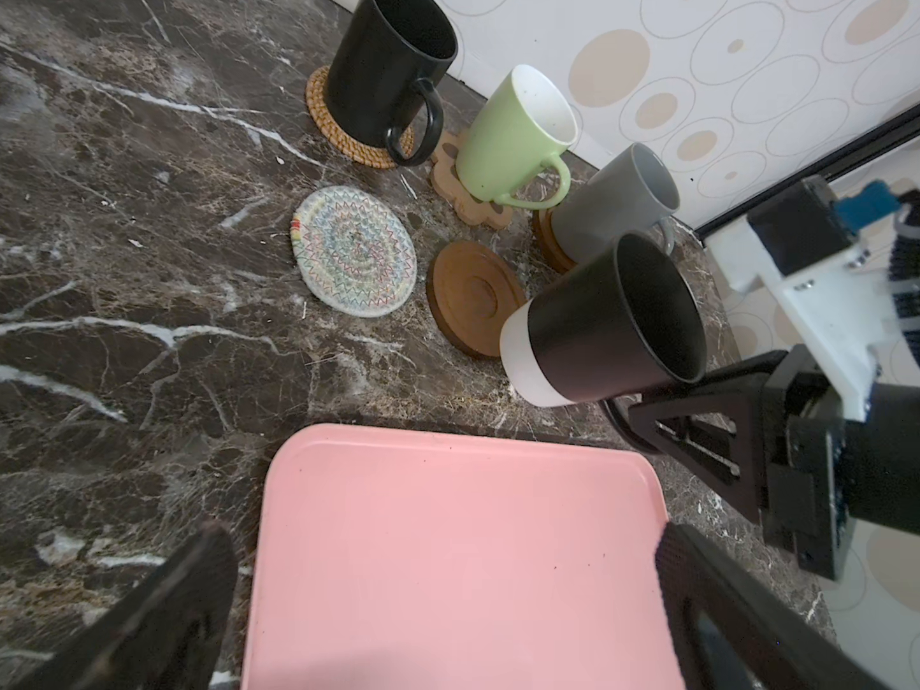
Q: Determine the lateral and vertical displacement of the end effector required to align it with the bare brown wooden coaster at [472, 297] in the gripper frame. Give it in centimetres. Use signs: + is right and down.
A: (2.7, 7.8)
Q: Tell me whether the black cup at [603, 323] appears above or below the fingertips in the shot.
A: above
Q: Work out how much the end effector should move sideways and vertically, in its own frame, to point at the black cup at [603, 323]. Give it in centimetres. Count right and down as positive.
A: (8.5, 2.0)
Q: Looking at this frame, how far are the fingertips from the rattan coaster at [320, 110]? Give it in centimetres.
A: 36.8
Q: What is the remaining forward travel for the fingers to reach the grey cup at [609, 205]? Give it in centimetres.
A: 38.3
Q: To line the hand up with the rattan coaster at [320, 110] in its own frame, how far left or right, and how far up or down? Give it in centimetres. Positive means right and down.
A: (-10.5, -6.6)
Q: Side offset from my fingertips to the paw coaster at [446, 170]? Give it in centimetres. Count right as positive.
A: 0.5
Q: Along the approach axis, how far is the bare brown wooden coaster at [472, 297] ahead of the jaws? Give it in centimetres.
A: 29.1
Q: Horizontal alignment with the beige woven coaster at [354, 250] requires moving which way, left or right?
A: left
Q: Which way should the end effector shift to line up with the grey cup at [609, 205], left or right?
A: right
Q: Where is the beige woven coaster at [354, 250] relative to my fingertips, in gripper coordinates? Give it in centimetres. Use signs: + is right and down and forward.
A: (-6.9, 2.4, 25.9)
